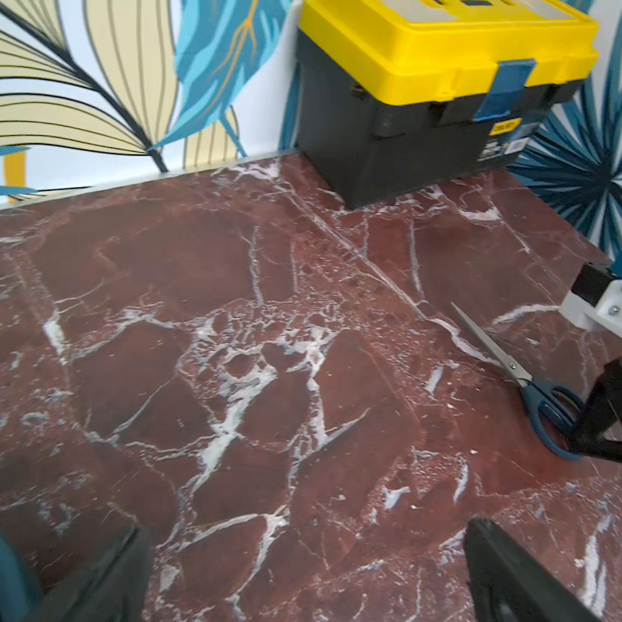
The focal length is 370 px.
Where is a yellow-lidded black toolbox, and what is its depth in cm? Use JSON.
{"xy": [437, 80], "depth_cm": 35.1}
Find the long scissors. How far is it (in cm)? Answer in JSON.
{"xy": [546, 398], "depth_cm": 34.2}
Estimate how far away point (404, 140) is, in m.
0.401
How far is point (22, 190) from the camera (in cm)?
39.7
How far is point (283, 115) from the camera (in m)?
0.506
